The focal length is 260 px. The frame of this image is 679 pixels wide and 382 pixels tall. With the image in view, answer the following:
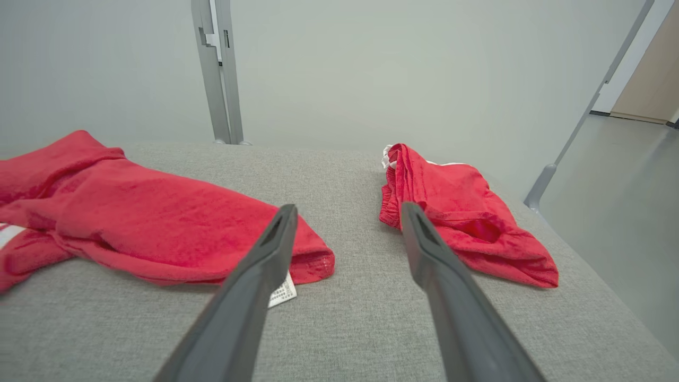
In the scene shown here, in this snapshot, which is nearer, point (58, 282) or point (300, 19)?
point (58, 282)

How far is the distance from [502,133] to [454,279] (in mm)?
830

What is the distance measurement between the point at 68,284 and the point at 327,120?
599 mm

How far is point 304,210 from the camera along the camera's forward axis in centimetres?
28.1

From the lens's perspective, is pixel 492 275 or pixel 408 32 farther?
pixel 408 32

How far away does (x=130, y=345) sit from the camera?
0.16 metres

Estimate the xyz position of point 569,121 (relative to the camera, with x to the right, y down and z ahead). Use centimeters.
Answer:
(67.5, -19.8, 74.1)

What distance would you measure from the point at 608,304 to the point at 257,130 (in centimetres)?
71.9

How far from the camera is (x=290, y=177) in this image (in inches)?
13.24

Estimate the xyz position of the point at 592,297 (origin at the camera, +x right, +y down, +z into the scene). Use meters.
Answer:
(0.243, 0.104, 0.239)

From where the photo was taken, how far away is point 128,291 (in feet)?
0.60

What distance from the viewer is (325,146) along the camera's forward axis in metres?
0.74

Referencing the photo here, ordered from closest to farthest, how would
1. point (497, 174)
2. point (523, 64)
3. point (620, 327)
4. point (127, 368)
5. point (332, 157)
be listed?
point (127, 368) < point (620, 327) < point (332, 157) < point (523, 64) < point (497, 174)

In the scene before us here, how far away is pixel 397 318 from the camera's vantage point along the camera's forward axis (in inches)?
7.72

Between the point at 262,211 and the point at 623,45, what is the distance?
38.44 inches

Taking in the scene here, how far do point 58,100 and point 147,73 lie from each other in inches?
9.90

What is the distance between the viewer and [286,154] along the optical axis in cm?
40.4

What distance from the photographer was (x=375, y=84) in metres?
0.65

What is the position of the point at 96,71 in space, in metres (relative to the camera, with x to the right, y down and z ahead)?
(-0.569, -0.277, 0.587)

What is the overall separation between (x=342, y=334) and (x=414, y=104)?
2.075ft

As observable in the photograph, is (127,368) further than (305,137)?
No

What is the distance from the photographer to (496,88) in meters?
0.68

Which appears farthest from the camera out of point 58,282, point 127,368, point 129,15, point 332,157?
point 129,15
